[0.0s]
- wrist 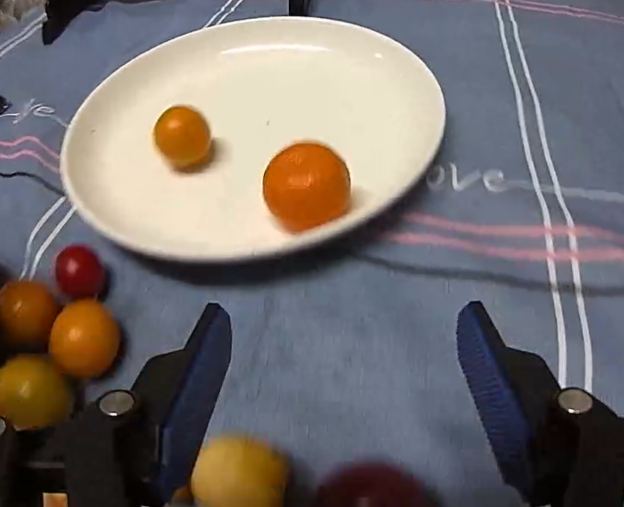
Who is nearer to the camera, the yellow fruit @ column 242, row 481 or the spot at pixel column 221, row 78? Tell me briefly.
Should be the yellow fruit @ column 242, row 481.

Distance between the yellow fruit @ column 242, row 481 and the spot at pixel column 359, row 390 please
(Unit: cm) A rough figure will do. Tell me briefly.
My estimate is 7 centimetres.

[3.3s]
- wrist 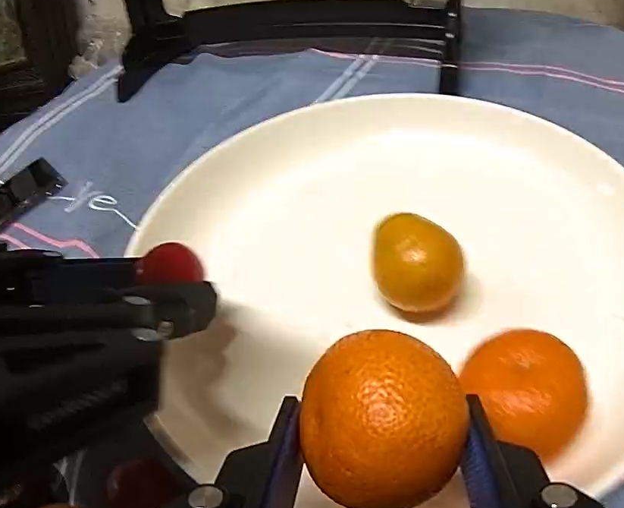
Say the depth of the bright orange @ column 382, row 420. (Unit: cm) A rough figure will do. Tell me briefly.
It's roughly 9 centimetres from the lens.

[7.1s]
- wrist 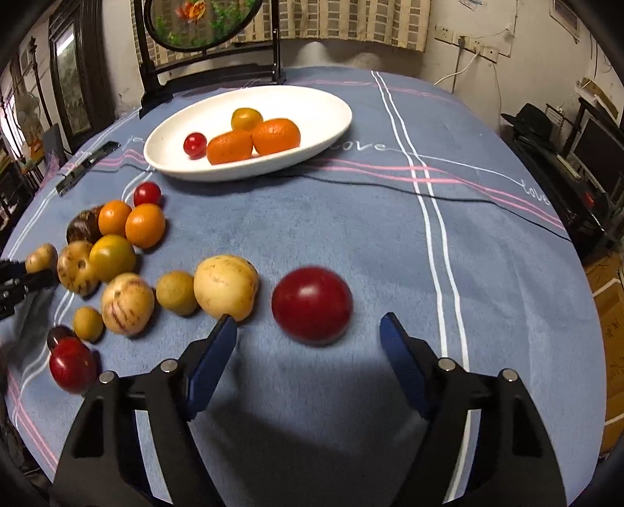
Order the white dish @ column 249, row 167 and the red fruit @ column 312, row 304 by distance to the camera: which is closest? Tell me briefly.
The nearer one is the red fruit.

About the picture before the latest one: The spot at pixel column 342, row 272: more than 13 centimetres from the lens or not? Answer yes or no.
yes

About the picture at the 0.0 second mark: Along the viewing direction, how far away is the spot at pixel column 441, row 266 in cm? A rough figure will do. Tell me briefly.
23 centimetres.

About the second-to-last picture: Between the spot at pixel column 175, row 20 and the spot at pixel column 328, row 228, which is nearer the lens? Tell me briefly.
It looks like the spot at pixel column 328, row 228 is nearer.

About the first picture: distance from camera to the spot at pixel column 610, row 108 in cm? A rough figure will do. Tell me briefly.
29 centimetres or so.

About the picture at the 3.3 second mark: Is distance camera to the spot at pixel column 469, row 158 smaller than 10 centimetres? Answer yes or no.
no

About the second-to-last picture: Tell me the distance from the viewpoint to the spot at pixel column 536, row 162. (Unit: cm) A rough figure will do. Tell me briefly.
The spot at pixel column 536, row 162 sits about 24 centimetres away.

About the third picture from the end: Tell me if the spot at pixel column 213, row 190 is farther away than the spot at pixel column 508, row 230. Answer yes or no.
yes

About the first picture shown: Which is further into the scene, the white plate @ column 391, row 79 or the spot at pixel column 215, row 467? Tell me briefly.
I think the white plate @ column 391, row 79.

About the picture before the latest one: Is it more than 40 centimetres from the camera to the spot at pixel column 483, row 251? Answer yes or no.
no

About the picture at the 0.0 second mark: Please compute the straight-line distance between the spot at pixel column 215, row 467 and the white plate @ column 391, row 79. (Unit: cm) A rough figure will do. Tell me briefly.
They're about 27 centimetres apart.

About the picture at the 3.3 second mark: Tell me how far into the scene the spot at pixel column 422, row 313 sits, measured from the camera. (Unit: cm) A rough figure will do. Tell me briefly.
That's 19 centimetres.

